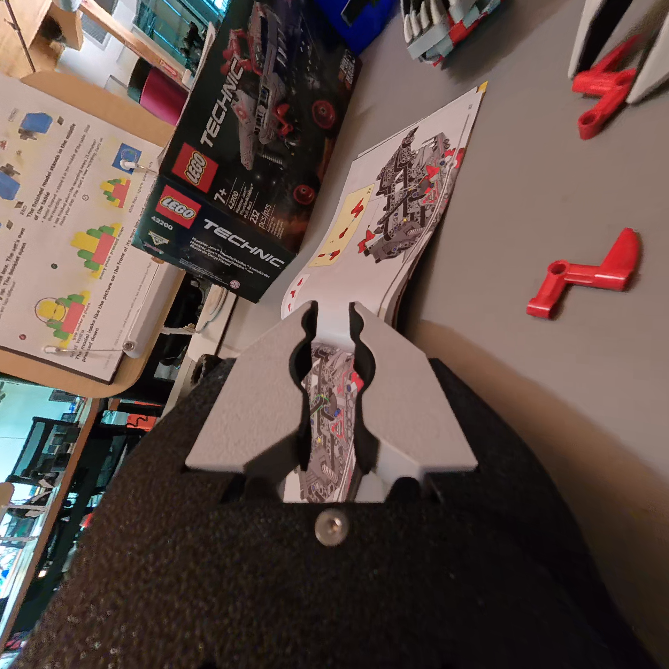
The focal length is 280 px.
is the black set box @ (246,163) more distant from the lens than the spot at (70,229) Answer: No
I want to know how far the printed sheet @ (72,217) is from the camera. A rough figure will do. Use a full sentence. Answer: The depth of the printed sheet @ (72,217) is 32 cm.
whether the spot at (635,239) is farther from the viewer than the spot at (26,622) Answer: No
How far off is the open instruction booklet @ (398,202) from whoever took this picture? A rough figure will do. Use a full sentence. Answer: Seen from the camera, the open instruction booklet @ (398,202) lies at a depth of 21 cm.
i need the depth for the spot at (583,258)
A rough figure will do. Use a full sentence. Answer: The spot at (583,258) is at a depth of 11 cm.
